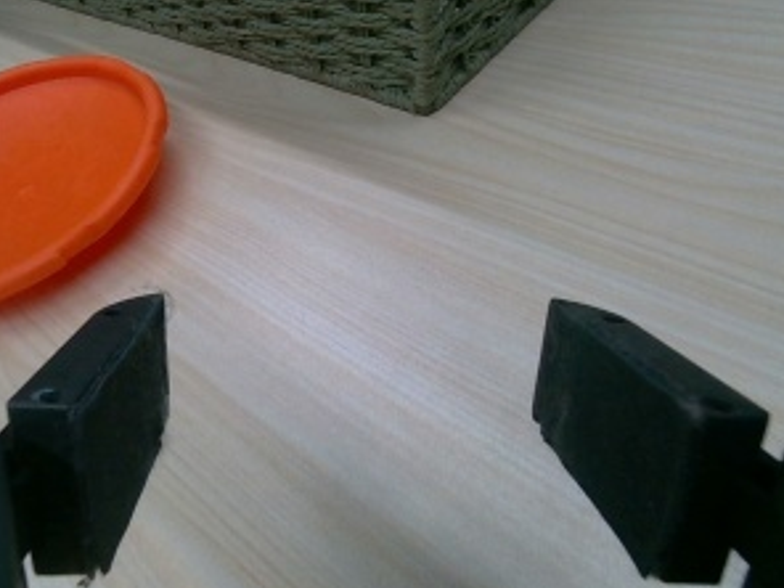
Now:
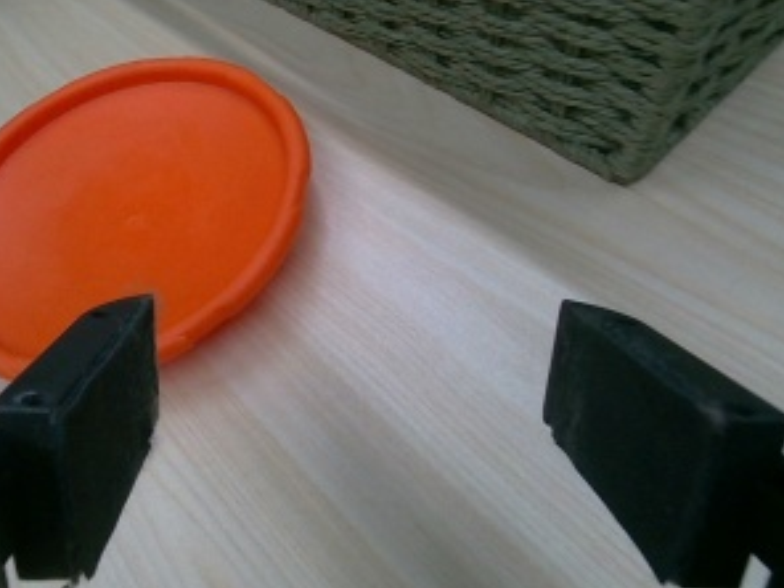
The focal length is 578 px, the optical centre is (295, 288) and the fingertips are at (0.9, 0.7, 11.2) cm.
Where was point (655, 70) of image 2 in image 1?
[412, 5]
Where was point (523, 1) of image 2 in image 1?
out of view
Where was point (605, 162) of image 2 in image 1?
[407, 98]
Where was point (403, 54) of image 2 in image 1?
[252, 47]
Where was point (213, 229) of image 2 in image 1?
[90, 183]
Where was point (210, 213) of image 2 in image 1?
[88, 172]
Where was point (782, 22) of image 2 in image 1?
out of view
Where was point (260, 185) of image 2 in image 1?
[128, 143]
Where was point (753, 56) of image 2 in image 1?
[512, 19]
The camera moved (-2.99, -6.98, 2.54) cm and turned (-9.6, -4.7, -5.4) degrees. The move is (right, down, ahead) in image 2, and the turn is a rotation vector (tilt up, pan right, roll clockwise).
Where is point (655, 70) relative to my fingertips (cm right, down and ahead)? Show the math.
In image 1: (412, 5)
Lens distortion: small
Corrected for the turn = (412, 5) rotated by (9.6, 4.7, 5.4) degrees = (512, -119)
Disparity in y = -119 - 70 = -189 px
Pixels from centre = -119 - 288 = -407 px
Depth = (focal length * move down - pixels from centre * move ahead) / disparity = (578 * (-6.98) - (-407) * 2.54) / (-189) = (-4034.44 - (-1033.78)) / (-189) = -3000.66 / (-189) = 15.9 cm
Right of the camera = (x - centre x) * depth / focal length = (655 - 295) * 15.9 / 578 = 9.9 cm
Down from the camera = (y - centre y) * depth / focal length = (70 - 288) * 15.9 / 578 = -6.0 cm
From the fingertips = (right, down, depth) - fingertips = (9.9, -6.0, 15.9) - (0.9, 0.7, 11.2) = (9.0, -6.7, 4.7) cm
Would closing now pinch that exact spot? no
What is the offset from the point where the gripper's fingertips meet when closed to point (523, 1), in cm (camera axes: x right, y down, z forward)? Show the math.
In image 1: out of view, so can't triangulate
Estimated depth: about 17.8 cm
Right of the camera = (x - centre x) * depth / focal length = (523 - 295) * 17.8 / 578 = 7.0 cm
Down from the camera = (y - centre y) * depth / focal length = (1 - 288) * 17.8 / 578 = -8.8 cm
From the fingertips = (right, down, depth) - fingertips = (7.0, -8.8, 17.8) - (0.9, 0.7, 11.2) = (6.1, -9.5, 6.6) cm
Would closing now pinch that exact spot? no
